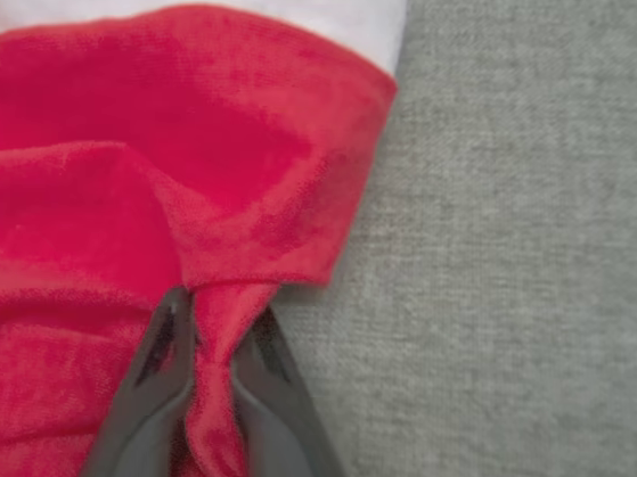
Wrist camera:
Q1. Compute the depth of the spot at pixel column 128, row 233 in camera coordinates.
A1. approximately 0.100 meters

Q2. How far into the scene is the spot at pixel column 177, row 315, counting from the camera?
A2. approximately 0.087 meters

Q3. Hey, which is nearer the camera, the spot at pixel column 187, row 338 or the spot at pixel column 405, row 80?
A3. the spot at pixel column 187, row 338

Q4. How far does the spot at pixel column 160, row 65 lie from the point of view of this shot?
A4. approximately 0.094 meters

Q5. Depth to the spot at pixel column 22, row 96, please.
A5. approximately 0.104 meters

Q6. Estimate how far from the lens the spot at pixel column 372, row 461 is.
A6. approximately 0.089 meters

